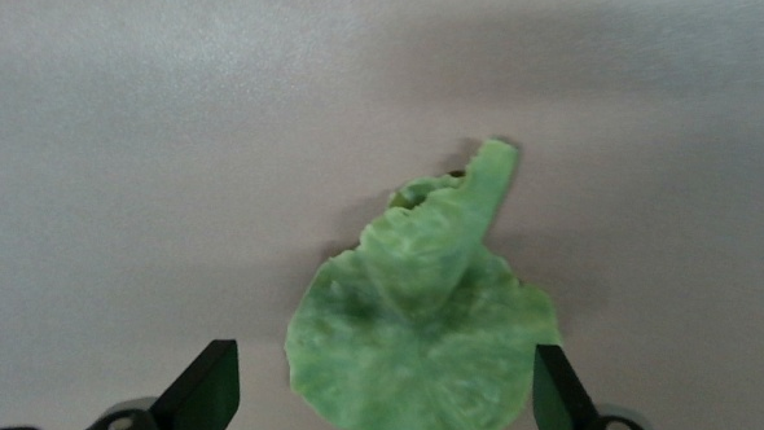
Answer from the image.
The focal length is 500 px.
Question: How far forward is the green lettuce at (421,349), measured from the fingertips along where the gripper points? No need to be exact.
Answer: about 39mm

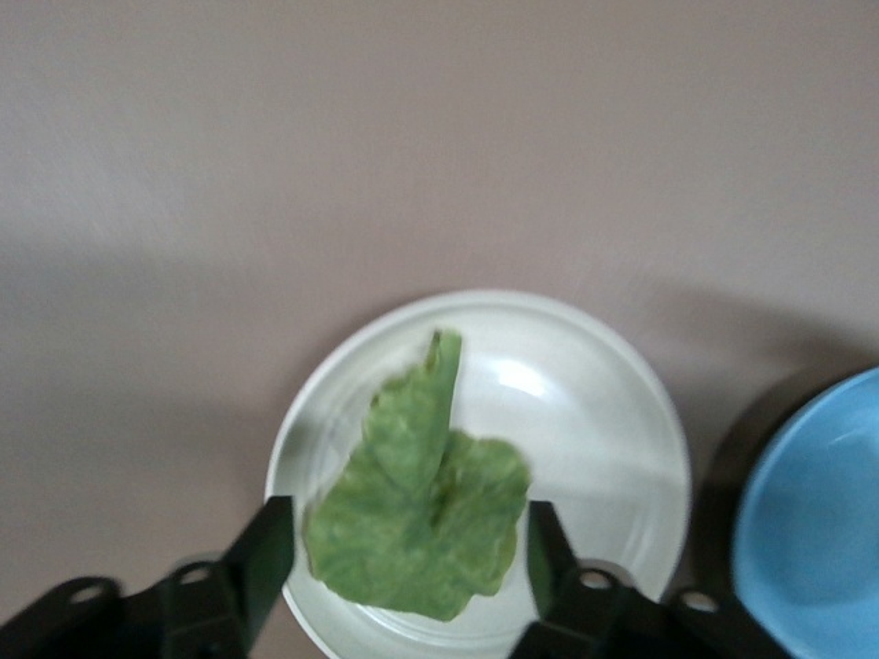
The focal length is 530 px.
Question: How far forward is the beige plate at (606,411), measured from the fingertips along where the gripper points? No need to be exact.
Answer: about 101mm

